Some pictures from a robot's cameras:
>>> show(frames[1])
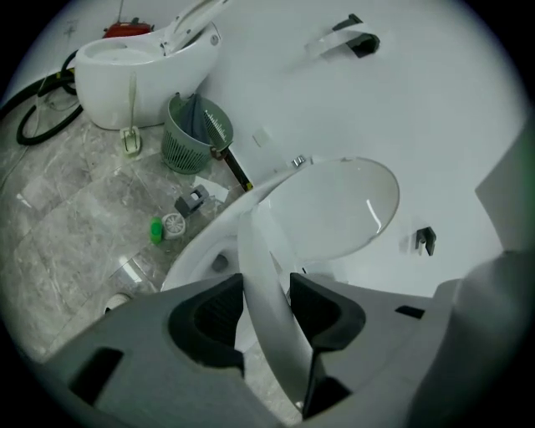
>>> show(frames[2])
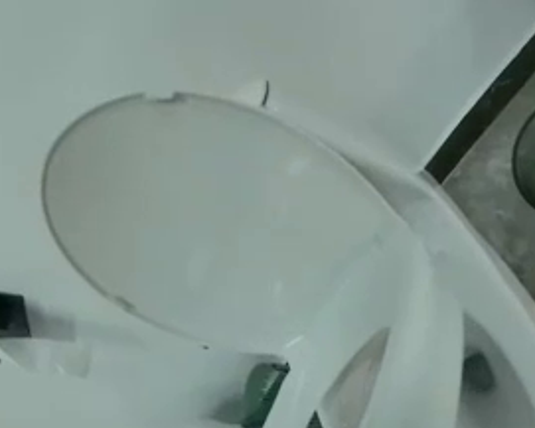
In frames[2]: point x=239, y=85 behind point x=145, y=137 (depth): 11.9 inches
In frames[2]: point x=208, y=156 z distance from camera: 14.0 inches
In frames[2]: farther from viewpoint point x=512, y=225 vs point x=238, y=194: Point x=512, y=225
